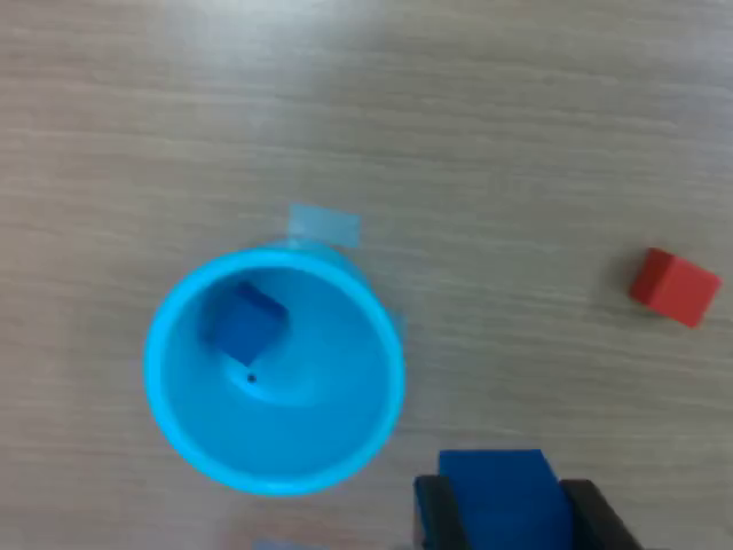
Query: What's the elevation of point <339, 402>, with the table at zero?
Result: 2.2 centimetres
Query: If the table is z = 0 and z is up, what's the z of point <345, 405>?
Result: 2.8 centimetres
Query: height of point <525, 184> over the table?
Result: 0.0 centimetres
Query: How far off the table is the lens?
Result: 32.7 centimetres
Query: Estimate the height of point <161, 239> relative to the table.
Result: 0.0 centimetres
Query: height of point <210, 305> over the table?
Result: 3.0 centimetres
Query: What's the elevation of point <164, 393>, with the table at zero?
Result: 6.9 centimetres
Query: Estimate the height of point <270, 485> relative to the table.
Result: 7.5 centimetres
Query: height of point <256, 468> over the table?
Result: 6.7 centimetres
